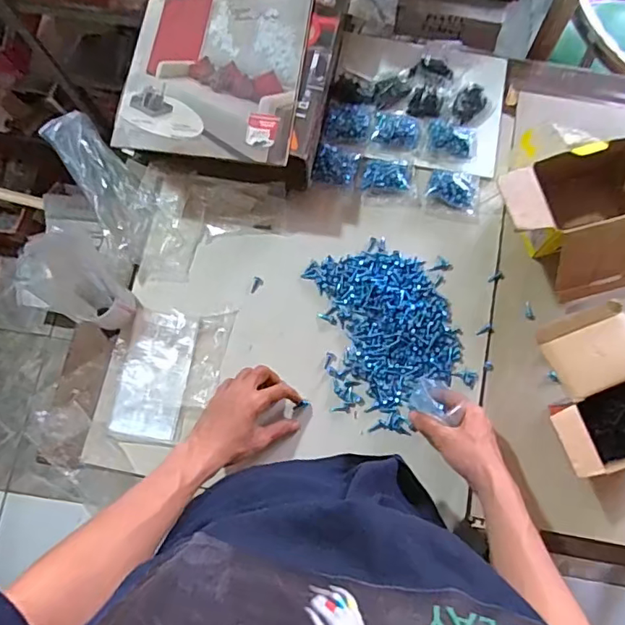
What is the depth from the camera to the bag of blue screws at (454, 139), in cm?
73.1
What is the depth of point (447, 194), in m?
0.708
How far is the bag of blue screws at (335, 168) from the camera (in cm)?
71.7
